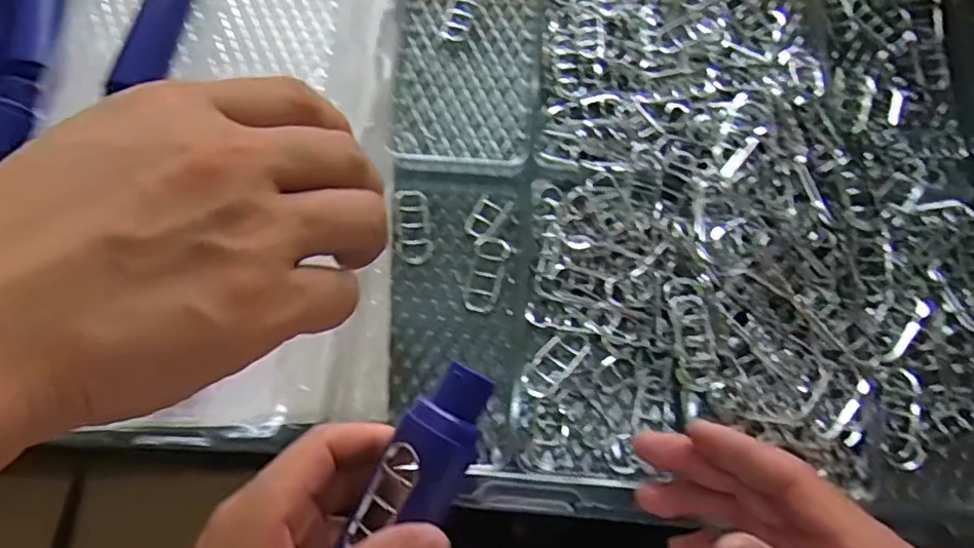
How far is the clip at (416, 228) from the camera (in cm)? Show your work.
Edges: (414, 190), (413, 265)
Real span ≈ 5.2 cm
Span in the image = √((414 - 413)² + (265 - 190)²) = 75 px
Focal length ≈ 600 px
Depth = focal length × real span / span in the image = 600 × 5.2 / 75 = 41.6 cm
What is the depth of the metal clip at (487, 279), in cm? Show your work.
Edges: (496, 237), (475, 313)
Real span ≈ 5.3 cm
Span in the image = √((496 - 475)² + (313 - 237)²) = 79 px
Depth = focal length × real span / span in the image = 600 × 5.3 / 79 = 40.3 cm
